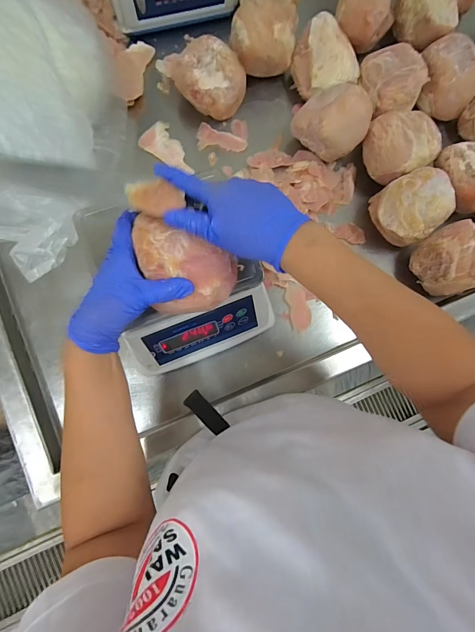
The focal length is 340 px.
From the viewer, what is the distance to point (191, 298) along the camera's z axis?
364 mm

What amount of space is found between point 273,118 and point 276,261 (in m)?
0.468

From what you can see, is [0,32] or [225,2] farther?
[225,2]

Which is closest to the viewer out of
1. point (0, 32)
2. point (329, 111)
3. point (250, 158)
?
point (0, 32)

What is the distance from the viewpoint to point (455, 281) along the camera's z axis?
0.531 meters

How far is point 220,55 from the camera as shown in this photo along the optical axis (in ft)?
1.832

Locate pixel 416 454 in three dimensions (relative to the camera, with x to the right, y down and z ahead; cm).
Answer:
(13.1, 10.2, 24.0)

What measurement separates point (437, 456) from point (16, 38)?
59.6 cm

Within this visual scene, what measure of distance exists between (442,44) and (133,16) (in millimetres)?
577

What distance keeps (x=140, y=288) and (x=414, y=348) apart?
265mm

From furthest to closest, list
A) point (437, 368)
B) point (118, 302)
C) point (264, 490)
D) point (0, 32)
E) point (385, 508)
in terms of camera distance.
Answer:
point (0, 32) → point (118, 302) → point (437, 368) → point (264, 490) → point (385, 508)

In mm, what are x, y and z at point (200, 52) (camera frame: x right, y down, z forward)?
(-60, -441, 569)

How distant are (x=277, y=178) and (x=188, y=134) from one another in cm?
18.8

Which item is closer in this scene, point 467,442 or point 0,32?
point 467,442

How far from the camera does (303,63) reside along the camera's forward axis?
62.6cm

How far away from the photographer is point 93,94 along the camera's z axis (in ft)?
1.777

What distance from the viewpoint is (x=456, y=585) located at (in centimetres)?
15.9

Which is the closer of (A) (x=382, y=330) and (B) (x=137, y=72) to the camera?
(A) (x=382, y=330)

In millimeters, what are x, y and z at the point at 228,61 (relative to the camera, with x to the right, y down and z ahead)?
(-13, -421, 560)

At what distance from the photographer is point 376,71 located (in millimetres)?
593

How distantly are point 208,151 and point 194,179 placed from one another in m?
0.340

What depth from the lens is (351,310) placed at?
0.313 meters

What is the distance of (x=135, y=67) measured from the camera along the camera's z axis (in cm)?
64.4
